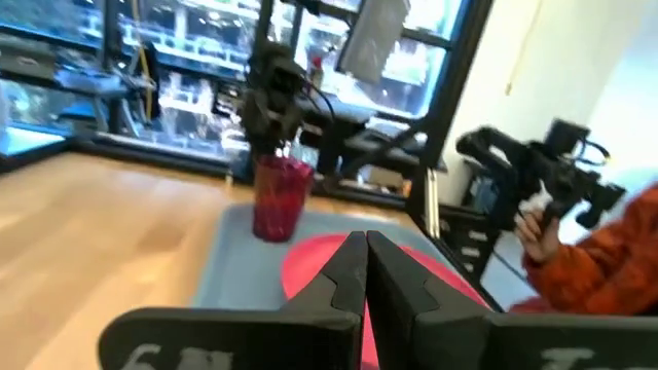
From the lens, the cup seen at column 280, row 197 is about 48.1 centimeters away.
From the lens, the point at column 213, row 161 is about 74.6 centimeters away.
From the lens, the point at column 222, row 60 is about 282.4 centimeters away.
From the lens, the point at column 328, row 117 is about 56.4 centimeters away.
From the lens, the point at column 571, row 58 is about 244.3 centimeters away.
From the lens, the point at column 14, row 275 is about 32.7 centimeters away.
